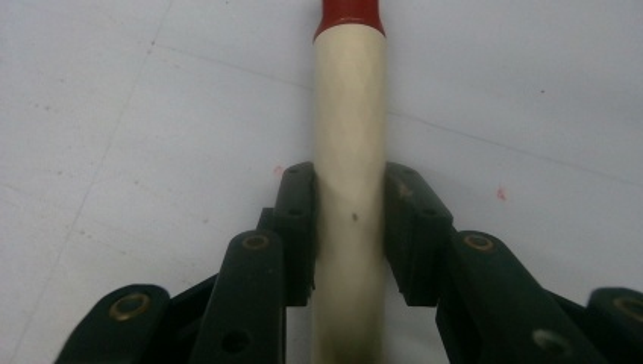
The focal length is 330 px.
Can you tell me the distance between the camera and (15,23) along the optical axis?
12.8 cm

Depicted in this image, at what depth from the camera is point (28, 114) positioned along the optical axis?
121 millimetres

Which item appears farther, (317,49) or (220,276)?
(317,49)

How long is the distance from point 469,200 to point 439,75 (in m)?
0.05

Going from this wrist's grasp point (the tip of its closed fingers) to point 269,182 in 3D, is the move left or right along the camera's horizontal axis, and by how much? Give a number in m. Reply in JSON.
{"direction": "left", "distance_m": 0.027}

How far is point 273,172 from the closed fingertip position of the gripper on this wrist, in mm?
28

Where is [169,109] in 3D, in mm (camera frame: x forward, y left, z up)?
(121, 56, 27)

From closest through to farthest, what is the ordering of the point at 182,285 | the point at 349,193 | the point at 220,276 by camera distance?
the point at 220,276, the point at 349,193, the point at 182,285

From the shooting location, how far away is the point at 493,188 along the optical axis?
0.381 ft

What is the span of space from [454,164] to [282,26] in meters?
0.08

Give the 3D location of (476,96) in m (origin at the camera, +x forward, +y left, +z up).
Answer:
(0.122, -0.058, 0.032)

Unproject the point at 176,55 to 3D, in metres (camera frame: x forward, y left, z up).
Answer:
(0.125, 0.055, 0.048)

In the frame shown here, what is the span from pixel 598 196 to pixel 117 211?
16.9 cm

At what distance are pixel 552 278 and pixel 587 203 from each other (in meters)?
0.03

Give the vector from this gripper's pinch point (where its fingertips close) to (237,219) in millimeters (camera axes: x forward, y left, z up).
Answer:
(2, 38, -6)

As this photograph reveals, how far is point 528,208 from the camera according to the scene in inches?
4.52

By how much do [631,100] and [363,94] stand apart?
109 mm

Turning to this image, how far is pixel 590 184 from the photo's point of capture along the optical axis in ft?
0.38

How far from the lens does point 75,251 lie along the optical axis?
4.42 inches

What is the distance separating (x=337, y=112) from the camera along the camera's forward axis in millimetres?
89

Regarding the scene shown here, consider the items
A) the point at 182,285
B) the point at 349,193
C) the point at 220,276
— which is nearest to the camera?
the point at 220,276

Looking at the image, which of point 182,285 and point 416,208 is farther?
point 182,285

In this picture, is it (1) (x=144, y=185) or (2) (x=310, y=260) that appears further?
(1) (x=144, y=185)

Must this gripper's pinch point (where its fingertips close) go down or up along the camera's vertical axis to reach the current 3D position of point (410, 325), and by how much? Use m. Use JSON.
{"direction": "down", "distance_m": 0.041}

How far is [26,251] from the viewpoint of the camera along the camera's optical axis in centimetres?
11.2

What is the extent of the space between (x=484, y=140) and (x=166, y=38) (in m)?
0.13

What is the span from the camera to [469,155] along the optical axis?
11.8cm
